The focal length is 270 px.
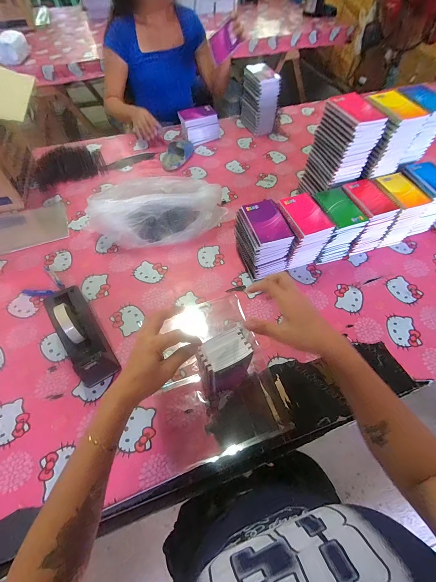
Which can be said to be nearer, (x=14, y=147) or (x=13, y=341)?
(x=13, y=341)

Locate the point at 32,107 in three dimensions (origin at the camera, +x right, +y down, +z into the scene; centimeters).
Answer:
(-142.5, -140.4, 204.3)

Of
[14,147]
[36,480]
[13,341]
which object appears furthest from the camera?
[14,147]

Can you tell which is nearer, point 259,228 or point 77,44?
point 259,228

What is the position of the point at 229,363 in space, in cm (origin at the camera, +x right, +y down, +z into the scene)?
(2.0, 12.7, 46.5)

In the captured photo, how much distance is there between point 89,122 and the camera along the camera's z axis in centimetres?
197.9

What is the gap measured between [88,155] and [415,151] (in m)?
1.070

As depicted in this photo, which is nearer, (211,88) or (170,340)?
(170,340)

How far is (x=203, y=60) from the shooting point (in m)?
1.162

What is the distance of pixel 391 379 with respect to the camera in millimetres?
593

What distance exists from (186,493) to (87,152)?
112.7 cm

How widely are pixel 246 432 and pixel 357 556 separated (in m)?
0.325

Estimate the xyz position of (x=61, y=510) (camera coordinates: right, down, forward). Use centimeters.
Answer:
(-17.2, 24.1, 29.2)

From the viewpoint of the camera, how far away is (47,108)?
2.098 m

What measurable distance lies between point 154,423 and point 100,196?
646 mm

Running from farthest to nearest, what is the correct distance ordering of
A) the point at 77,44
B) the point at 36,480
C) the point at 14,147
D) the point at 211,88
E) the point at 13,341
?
1. the point at 77,44
2. the point at 211,88
3. the point at 14,147
4. the point at 13,341
5. the point at 36,480

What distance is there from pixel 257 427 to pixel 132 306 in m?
0.405

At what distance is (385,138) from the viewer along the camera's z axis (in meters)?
0.651

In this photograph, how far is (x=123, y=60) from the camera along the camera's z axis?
3.522 ft

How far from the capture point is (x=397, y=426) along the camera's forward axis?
1.139 ft

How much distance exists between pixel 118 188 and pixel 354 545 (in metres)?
0.910

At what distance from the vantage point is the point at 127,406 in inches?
13.85

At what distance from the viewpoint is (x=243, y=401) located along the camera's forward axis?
0.558m
